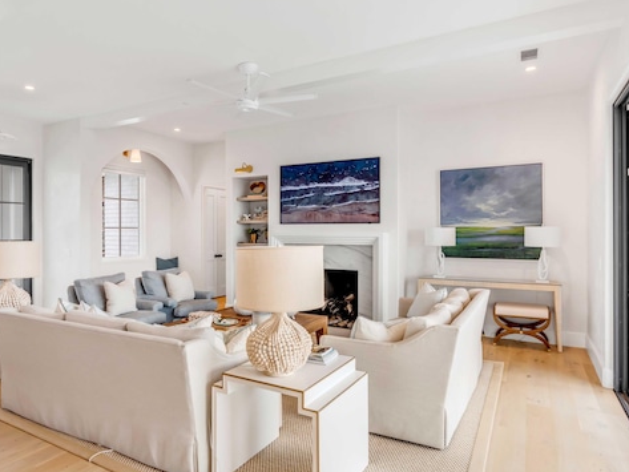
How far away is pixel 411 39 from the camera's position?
3.72 m

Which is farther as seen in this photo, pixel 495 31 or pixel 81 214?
pixel 81 214

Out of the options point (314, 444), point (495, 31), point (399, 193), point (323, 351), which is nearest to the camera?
point (314, 444)

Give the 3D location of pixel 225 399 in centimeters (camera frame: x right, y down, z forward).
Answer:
(-46, 84, 231)

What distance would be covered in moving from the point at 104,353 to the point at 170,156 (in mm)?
5633

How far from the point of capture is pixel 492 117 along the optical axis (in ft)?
18.4

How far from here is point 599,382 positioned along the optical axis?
4.08 meters

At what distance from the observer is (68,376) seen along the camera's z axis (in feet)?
8.61

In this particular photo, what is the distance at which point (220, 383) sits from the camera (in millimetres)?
2245

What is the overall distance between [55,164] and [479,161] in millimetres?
5559

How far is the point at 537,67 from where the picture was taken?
175 inches

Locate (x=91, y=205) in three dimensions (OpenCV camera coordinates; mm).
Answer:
(-3226, -443, 6290)

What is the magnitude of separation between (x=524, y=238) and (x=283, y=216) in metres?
2.99

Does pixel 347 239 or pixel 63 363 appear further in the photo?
pixel 347 239

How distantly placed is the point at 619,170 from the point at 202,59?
353 cm

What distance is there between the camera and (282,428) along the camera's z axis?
9.71 ft

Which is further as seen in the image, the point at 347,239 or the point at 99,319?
the point at 347,239

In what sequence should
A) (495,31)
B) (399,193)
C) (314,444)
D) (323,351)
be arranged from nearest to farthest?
(314,444)
(323,351)
(495,31)
(399,193)

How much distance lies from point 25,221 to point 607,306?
6704mm

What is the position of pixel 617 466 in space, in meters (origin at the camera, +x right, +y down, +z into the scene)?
(1.65, 1.26, 2.69)

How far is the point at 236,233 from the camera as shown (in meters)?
7.01

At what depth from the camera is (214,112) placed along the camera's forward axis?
5.93 m

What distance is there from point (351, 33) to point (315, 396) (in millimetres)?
2744
